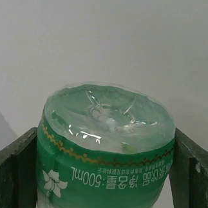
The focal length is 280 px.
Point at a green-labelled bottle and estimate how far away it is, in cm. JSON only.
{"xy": [106, 183], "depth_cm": 10.6}
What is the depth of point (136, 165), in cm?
10.6
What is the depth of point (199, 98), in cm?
22.3
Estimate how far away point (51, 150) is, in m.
0.109
